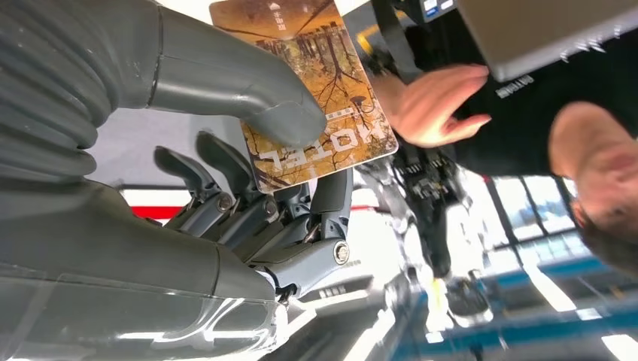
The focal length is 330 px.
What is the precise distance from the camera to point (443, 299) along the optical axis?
1.797 metres

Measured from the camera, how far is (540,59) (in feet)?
0.540

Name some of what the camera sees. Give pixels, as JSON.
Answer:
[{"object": "room key card", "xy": [311, 90]}]

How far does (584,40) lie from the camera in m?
0.154
